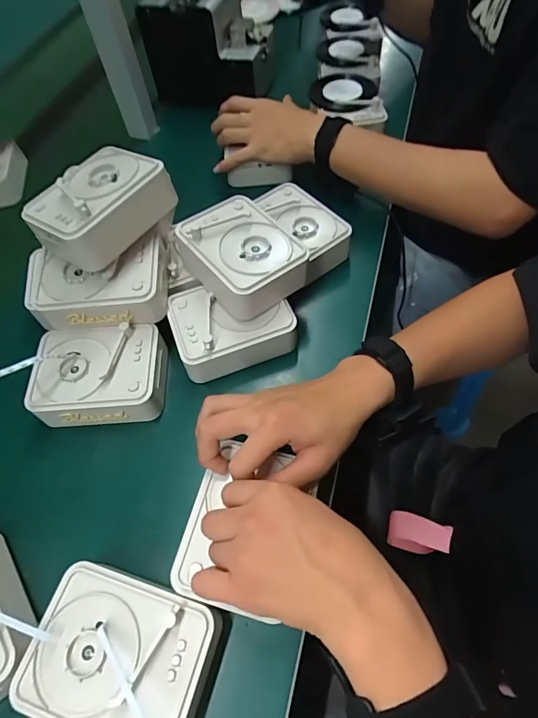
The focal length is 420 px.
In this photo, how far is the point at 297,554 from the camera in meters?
0.253

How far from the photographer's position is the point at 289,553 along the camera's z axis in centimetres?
25.4

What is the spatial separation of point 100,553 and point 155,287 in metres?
0.255

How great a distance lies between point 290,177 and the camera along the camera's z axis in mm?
611

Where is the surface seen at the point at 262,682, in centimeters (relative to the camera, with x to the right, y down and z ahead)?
(-0.5, 25.3, 32.9)

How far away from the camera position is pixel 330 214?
51.1cm

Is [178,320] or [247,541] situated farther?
[178,320]

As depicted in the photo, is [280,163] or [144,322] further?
[280,163]

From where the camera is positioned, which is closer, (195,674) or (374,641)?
(374,641)

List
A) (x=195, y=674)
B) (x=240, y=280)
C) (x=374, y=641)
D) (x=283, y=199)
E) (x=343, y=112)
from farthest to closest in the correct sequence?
(x=343, y=112), (x=283, y=199), (x=240, y=280), (x=195, y=674), (x=374, y=641)

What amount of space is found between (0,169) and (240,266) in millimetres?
477

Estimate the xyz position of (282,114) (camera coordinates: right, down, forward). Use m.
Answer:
(0.018, -0.323, 0.556)

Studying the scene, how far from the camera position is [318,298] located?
517mm

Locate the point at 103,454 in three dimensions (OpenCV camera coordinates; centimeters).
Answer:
(-16.9, 9.7, 42.9)

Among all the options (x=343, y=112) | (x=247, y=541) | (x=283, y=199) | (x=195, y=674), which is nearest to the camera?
(x=247, y=541)

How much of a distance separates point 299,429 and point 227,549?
100 mm

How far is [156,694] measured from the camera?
288mm

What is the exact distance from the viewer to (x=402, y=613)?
236mm

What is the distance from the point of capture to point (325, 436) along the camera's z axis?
1.089ft

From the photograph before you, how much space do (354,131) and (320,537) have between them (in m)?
0.472

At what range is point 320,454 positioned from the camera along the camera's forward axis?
333 mm

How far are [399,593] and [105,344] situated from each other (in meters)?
0.344

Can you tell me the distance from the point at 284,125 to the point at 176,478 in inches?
17.95
